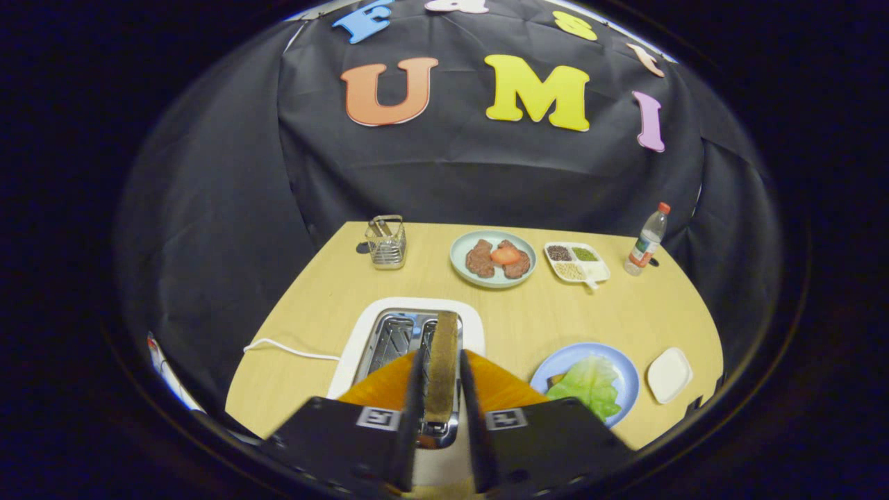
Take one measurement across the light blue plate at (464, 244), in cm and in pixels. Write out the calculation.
Real span ≈ 21.2 cm
Edge pixels: (450, 259), (537, 259)
Span in pixels = 537 - 450 = 87 px
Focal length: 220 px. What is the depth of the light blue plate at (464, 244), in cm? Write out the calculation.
Distance from the camera = focal length · real span / span in pixels = 220 · 21.2 / 87 = 53.6 cm
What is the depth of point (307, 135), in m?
0.545
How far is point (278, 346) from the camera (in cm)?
29.0
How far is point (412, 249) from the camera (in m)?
0.583
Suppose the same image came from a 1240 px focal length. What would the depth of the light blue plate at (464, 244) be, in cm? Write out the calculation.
Distance from the camera = focal length · real span / span in pixels = 1240 · 21.2 / 87 = 302.2 cm
